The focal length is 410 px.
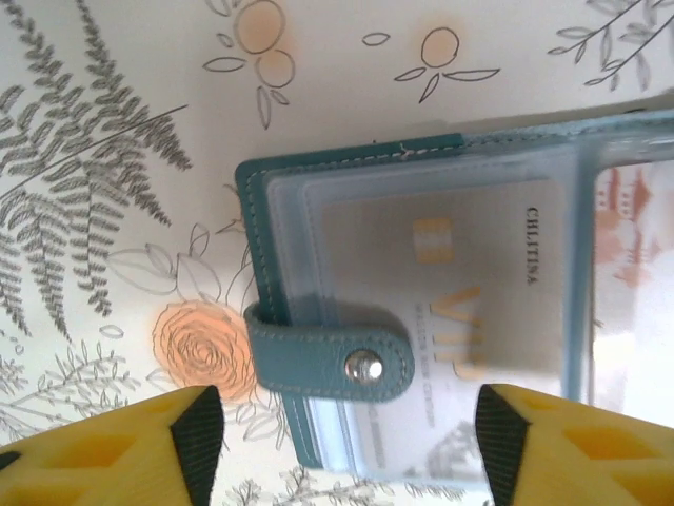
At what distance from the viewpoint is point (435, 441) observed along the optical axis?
0.115 meters

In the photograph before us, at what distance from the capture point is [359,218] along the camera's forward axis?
10.0 cm

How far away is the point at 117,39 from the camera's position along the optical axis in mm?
106

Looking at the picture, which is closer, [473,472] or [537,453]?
[537,453]

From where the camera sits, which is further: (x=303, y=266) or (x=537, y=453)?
(x=303, y=266)

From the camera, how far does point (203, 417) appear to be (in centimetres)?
8.3

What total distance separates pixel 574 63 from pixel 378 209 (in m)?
0.052

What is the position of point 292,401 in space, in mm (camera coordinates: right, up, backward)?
(-15, -46, -126)

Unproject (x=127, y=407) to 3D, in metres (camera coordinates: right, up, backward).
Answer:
(-0.041, -0.029, -0.078)

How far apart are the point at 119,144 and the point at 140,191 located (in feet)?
0.046

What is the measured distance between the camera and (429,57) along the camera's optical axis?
0.304 feet

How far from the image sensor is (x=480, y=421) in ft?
0.299

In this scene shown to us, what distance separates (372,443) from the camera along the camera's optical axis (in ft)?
0.399

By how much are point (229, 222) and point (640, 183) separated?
100 millimetres

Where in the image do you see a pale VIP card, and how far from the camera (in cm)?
[463, 294], 9.8 cm

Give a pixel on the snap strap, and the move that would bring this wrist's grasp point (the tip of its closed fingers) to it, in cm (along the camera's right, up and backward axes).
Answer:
(332,364), offset (-0.4, 0.6, -1.1)

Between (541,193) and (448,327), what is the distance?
3.8 cm

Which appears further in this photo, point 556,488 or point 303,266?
point 303,266

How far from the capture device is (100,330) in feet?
0.472
